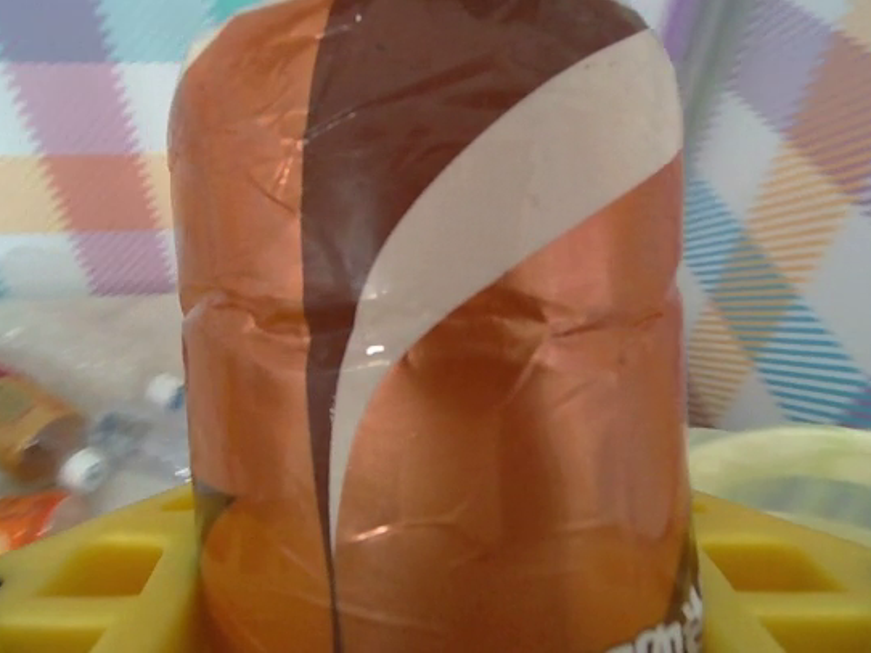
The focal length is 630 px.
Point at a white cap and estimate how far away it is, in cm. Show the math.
Location: (84, 472)
Endpoints: (70, 457), (98, 485)
Size in the image = sqrt((98 - 70)^2 + (485 - 457)^2) = 40 px
Physical size ≈ 3.2 cm
Distance = focal length * physical size / size in the image = 630 * 3.2 / 40 = 50.4 cm
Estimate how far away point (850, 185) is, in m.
0.436
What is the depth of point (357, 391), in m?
0.055
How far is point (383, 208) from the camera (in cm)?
5.6
